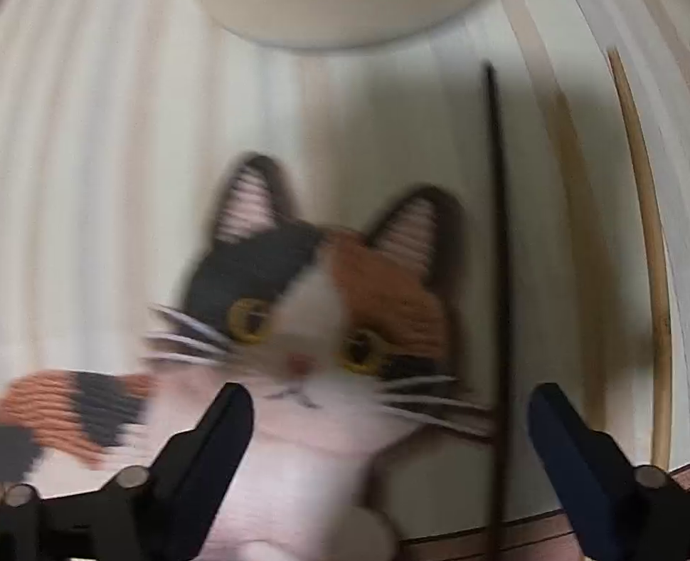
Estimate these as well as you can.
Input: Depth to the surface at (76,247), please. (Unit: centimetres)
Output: It's roughly 17.4 cm from the lens.
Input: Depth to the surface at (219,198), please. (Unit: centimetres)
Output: It's roughly 16.5 cm from the lens.
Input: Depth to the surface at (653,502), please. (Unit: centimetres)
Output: It's roughly 5.7 cm from the lens.
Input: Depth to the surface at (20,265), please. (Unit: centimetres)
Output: It's roughly 17.9 cm from the lens.
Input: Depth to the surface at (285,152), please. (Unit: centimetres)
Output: It's roughly 16.4 cm from the lens.
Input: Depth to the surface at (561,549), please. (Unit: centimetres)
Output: It's roughly 13.1 cm from the lens.
